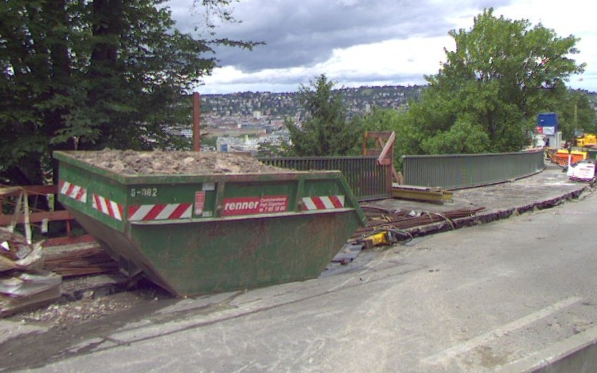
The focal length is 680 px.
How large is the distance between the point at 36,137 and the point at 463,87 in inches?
1289

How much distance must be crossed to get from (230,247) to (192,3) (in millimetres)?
11424

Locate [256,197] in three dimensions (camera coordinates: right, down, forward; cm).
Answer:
(-46, 11, 730)

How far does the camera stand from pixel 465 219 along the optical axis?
14149 millimetres

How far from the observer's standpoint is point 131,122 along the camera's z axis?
1219 centimetres

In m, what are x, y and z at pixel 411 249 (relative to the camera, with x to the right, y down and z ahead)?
(1.65, 0.88, 10.30)

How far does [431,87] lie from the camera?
41708 mm

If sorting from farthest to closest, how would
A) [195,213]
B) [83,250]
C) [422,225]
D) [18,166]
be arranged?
[422,225]
[18,166]
[83,250]
[195,213]

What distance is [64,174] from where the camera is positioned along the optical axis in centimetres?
748

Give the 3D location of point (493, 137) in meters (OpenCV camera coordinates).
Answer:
(11.44, -2.83, 41.16)

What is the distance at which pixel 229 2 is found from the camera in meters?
17.4

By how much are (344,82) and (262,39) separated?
3333 cm

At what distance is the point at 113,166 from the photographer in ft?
21.2

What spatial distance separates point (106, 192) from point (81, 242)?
2789 millimetres

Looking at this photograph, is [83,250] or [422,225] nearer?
[83,250]

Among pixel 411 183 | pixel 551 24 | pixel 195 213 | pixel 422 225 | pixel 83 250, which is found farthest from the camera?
pixel 551 24

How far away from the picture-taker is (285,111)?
44.0m

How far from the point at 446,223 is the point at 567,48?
3075 centimetres

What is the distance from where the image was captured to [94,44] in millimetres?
10513

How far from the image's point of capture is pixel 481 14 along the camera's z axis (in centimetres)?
4196

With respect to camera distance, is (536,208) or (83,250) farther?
(536,208)

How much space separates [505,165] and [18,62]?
19718 millimetres

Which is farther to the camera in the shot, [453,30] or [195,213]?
[453,30]
